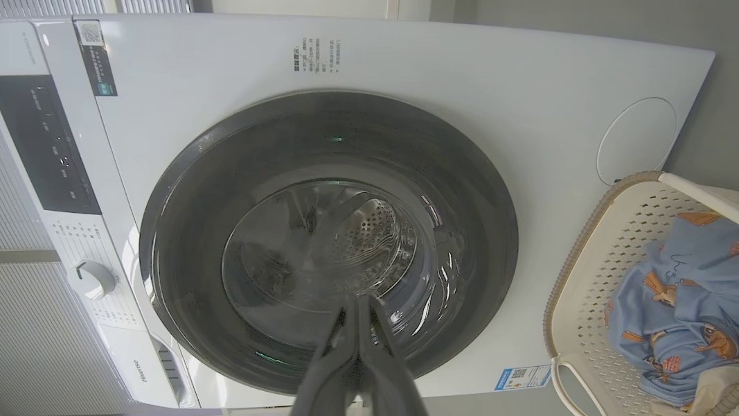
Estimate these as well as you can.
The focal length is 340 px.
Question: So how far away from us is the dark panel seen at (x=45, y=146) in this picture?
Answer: I'd estimate 344 mm.

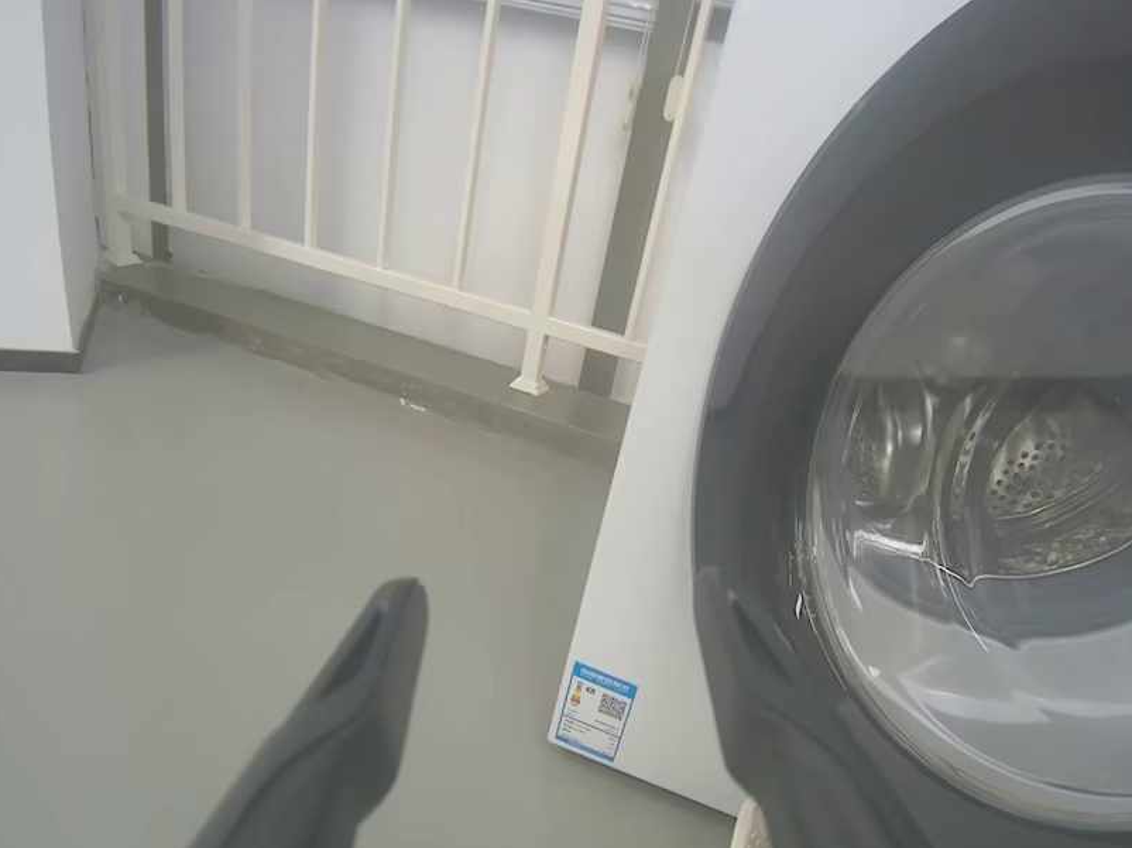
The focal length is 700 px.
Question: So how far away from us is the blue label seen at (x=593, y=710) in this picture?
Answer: I'd estimate 658 mm.

